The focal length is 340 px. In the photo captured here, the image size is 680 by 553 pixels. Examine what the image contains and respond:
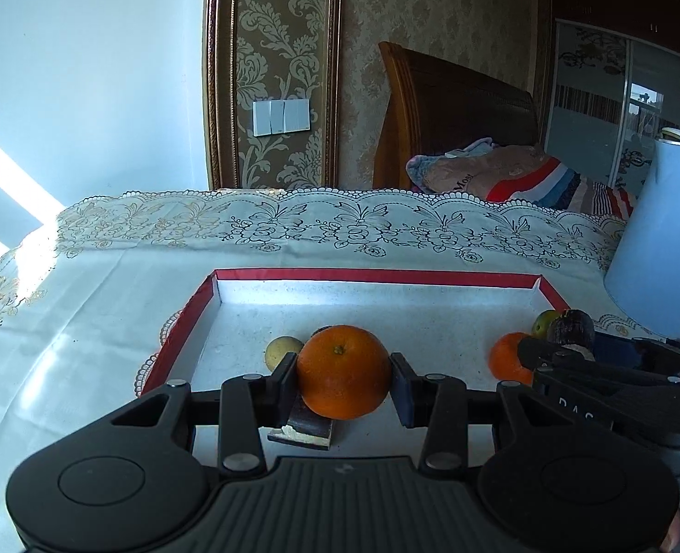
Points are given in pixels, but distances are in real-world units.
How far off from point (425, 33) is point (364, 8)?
1.234ft

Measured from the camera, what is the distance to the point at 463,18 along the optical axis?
125.5cm

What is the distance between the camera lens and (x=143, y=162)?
684mm

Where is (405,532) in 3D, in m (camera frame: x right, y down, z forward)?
(0.010, 0.040, 0.042)

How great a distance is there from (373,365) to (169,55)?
80.2cm

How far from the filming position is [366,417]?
21.1 cm

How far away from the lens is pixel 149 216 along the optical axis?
1.572 ft

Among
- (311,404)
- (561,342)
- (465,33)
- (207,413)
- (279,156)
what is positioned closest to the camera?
(207,413)

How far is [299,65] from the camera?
0.795 meters

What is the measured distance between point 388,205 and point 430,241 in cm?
11.6

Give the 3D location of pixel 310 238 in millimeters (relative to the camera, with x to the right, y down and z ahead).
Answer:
(-37, -48, 430)

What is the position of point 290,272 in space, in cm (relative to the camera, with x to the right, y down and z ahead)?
(-4.3, -0.3, 29.8)

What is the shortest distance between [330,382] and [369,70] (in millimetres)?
1165

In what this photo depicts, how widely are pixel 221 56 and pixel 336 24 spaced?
38.1cm

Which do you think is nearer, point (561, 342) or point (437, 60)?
point (561, 342)

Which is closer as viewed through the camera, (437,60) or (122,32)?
(122,32)

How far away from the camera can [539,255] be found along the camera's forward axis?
42.3 centimetres

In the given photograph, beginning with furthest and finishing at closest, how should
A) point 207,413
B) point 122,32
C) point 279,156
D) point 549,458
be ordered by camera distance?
point 279,156, point 122,32, point 207,413, point 549,458

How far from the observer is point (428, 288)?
30.5 cm

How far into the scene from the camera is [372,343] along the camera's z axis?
14.0 cm

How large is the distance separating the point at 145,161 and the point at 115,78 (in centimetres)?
21.9

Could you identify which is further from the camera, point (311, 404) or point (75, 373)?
point (75, 373)

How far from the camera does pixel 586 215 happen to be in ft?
1.800
